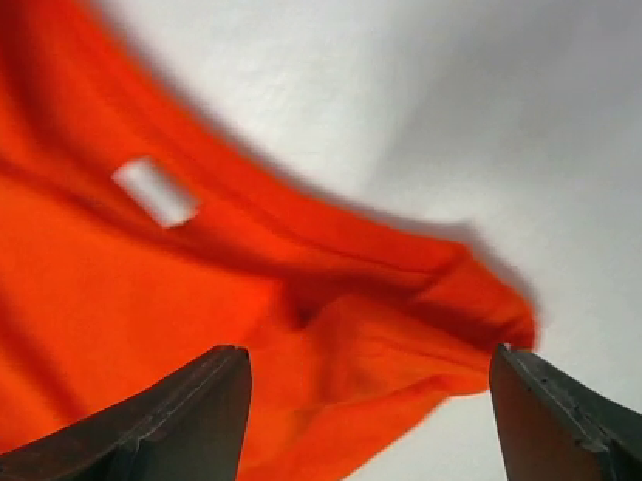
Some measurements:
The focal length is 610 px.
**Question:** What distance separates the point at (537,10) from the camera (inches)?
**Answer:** 7.1 in.

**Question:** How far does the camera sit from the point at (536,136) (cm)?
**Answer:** 19.4 cm.

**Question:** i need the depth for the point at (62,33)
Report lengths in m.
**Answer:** 0.208 m.

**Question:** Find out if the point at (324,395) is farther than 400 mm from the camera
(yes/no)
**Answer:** No.

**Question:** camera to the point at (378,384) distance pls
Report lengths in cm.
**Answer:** 23.1 cm.

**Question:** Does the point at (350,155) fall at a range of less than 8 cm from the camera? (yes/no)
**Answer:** No.

